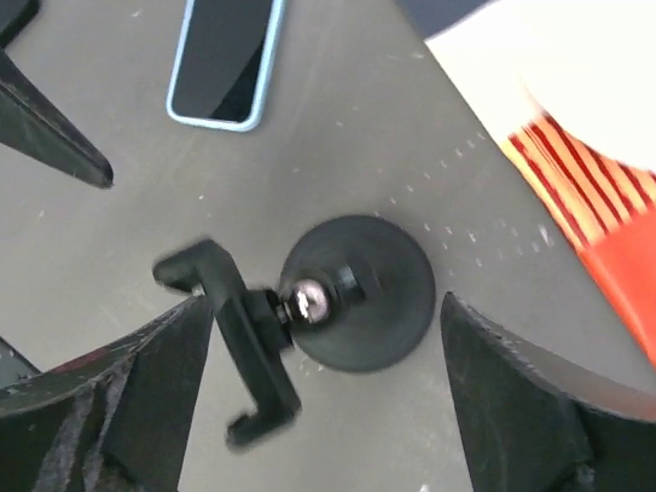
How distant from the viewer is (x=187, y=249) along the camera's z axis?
17.0 cm

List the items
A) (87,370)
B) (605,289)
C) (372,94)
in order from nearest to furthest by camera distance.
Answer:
(87,370) → (605,289) → (372,94)

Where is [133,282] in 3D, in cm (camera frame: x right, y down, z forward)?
(-15.4, 2.9, 37.8)

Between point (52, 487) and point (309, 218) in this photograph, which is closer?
point (52, 487)

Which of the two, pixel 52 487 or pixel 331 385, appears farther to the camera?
pixel 331 385

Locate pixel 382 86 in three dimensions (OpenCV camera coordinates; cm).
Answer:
(4.1, -12.0, 35.5)

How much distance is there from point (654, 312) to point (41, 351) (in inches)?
17.96

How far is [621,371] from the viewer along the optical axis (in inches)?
12.25

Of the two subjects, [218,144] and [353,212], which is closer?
[353,212]

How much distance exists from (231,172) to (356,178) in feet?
0.32

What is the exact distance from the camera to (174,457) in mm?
117

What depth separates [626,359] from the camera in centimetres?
31.1

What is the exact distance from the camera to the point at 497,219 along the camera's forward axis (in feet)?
1.09

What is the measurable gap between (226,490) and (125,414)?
0.30 metres

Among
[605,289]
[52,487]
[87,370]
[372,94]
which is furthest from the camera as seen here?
[372,94]

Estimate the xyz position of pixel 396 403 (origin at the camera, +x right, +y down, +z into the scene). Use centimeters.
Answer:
(4.9, 11.1, 33.5)

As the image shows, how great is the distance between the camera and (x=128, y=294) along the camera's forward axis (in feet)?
1.24

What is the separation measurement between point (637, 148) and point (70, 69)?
0.44 meters

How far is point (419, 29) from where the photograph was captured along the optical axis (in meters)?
0.35

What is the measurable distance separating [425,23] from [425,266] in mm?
183

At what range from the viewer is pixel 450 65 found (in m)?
0.34

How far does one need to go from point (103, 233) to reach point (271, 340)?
273 millimetres

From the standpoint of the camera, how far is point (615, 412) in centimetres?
6.3
